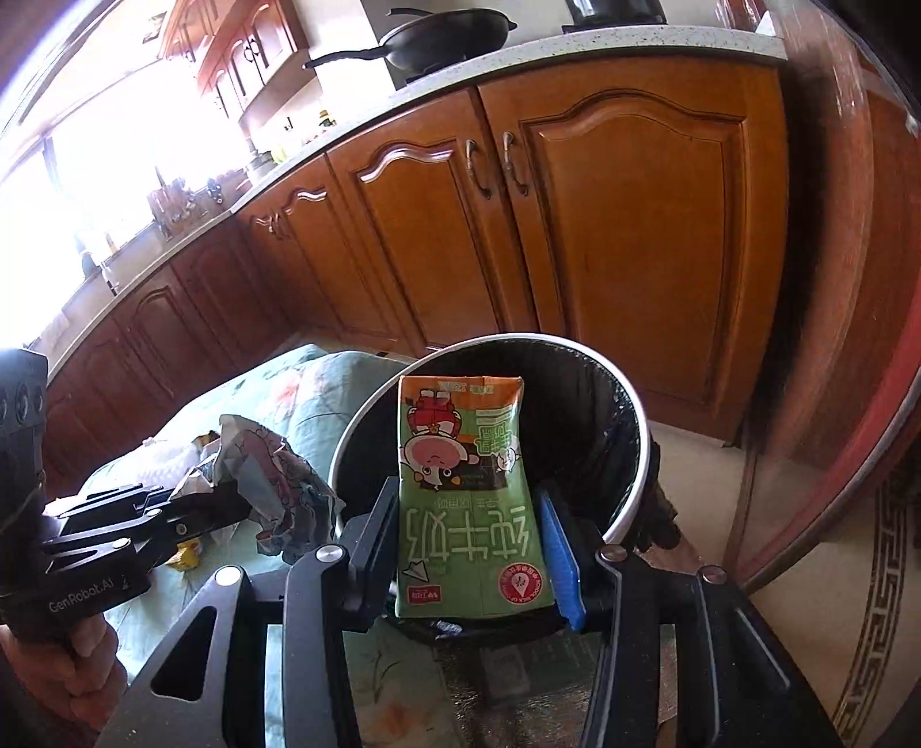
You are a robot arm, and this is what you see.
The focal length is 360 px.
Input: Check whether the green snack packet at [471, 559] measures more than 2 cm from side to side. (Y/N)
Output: Y
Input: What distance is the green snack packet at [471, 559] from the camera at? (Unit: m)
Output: It's 0.097 m away.
